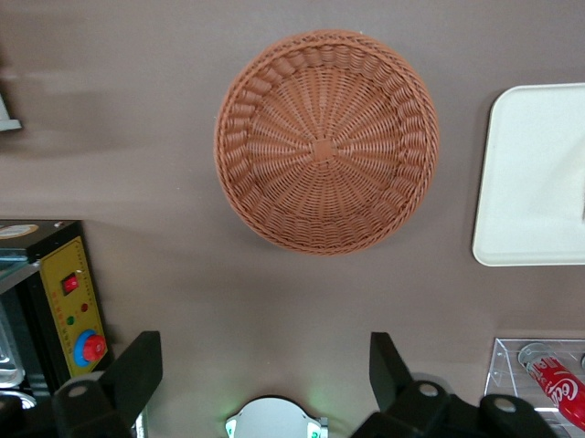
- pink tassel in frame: no
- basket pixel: (324,141)
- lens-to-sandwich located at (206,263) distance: not in the image
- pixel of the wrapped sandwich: not in frame
